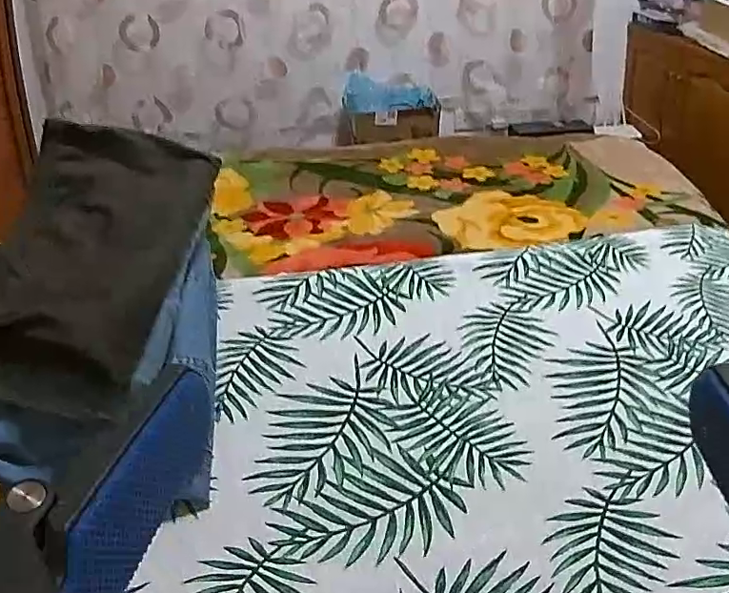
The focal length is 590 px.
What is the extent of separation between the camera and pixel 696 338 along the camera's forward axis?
428 millimetres

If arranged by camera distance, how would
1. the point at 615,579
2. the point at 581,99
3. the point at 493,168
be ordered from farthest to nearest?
the point at 581,99, the point at 493,168, the point at 615,579

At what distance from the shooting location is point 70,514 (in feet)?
0.249

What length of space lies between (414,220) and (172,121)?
1.295m

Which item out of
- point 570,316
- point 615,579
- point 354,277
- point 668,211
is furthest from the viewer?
point 668,211

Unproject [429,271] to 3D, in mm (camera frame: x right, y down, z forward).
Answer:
(59, -23, 535)

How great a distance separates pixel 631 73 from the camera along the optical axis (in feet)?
6.805

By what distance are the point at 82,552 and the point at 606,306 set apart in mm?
474

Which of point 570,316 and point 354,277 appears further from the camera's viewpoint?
point 354,277

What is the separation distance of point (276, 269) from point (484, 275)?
1.983ft

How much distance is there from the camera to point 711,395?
0.322ft

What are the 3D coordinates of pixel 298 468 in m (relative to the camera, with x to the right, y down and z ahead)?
(-0.043, 0.110, 0.364)

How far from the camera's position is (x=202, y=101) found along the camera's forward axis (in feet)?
6.670

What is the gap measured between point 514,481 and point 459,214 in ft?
2.974

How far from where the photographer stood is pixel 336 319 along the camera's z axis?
490 millimetres

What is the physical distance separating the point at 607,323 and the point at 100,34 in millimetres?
2055

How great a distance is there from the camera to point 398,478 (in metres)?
0.352

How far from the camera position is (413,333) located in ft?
1.538

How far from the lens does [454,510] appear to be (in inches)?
12.93

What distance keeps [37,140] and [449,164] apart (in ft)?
5.251

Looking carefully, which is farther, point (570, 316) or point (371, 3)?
point (371, 3)

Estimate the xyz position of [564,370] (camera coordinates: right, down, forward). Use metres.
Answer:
(0.146, 0.057, 0.418)

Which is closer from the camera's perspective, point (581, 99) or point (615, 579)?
point (615, 579)
